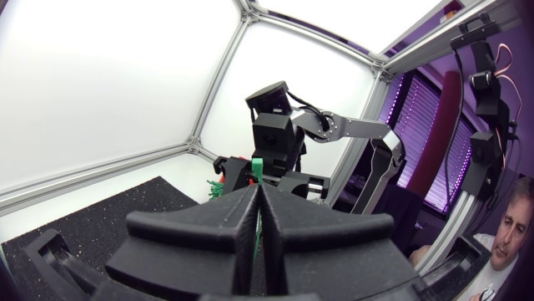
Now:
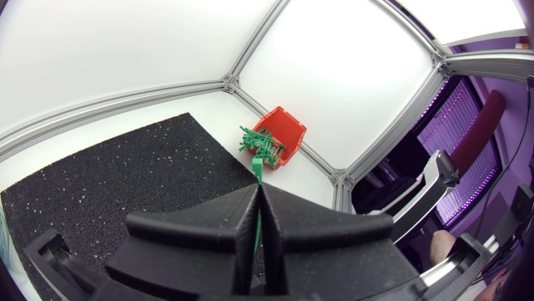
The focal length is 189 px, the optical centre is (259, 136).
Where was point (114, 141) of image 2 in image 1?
[99, 205]
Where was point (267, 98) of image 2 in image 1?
[228, 149]
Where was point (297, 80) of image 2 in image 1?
hidden
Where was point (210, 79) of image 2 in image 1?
[174, 144]
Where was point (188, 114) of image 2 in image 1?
[159, 177]
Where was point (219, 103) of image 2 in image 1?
[186, 164]
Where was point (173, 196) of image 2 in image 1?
hidden
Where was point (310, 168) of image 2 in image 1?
hidden
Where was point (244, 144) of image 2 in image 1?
[212, 194]
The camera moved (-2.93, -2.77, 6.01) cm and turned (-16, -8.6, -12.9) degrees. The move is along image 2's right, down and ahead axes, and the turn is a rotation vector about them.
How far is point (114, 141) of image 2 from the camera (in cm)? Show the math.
In image 1: (99, 205)
Lens distortion: too large to triangulate
Depth ≈ 33.0 cm
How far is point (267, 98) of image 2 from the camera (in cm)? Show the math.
In image 1: (228, 149)
Lens distortion: small
Corrected for the turn = (228, 149) rotated by (16, 8.6, 12.9) degrees = (260, 92)
Parallax in x = 260 − 267 = -7 px, too small to triangulate
Depth ≈ 86.1 cm
